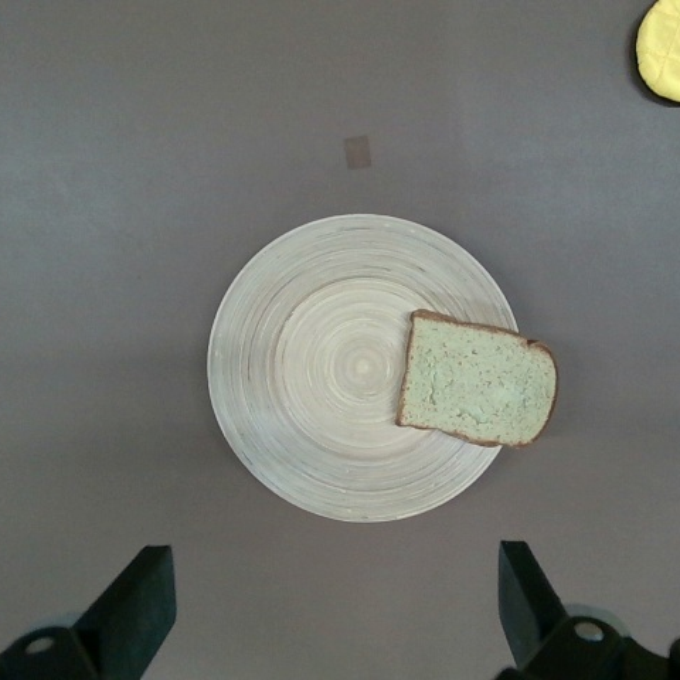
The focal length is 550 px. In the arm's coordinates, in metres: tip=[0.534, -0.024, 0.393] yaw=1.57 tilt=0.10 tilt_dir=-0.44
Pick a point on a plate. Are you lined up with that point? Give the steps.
Plate: pixel (308, 340)
Where the gripper would land: (381, 337)
Offset right in the picture ≈ -0.073 m
Offset up in the picture ≈ -0.002 m
Picture right, in the arm's axes = (cos(yaw), sin(yaw)) = (cos(1.57), sin(1.57)) = (0.001, 1.000)
Picture up, in the arm's axes = (-sin(yaw), cos(yaw)) = (-1.000, 0.001)
Move = offset right × picture right + offset up × picture up = -0.073 × (0.001, 1.000) + (-0.002) × (-1.000, 0.001) = (0.002, -0.073) m
Target = tip + move = (0.534, -0.024) + (0.002, -0.073) = (0.536, -0.097) m
Length of the move = √(0.002² + (-0.073)²) = 0.073 m
Lined up (within 0.02 m)? 0.073 ≥ 0.02, so no
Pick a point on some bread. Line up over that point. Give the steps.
Bread: pixel (478, 383)
Where the gripper would land: (381, 337)
Offset right in the picture ≈ 0.091 m
Offset up in the picture ≈ -0.037 m
Picture right, in the arm's axes = (cos(yaw), sin(yaw)) = (cos(1.57), sin(1.57)) = (0.001, 1.000)
Picture up, in the arm's axes = (-sin(yaw), cos(yaw)) = (-1.000, 0.001)
Move = offset right × picture right + offset up × picture up = 0.091 × (0.001, 1.000) + (-0.037) × (-1.000, 0.001) = (0.037, 0.091) m
Target = tip + move = (0.534, -0.024) + (0.037, 0.091) = (0.571, 0.067) m
Length of the move = √(0.037² + 0.091²) = 0.098 m
Lined up to begin with (within 0.02 m)? 0.098 ≥ 0.02, so no
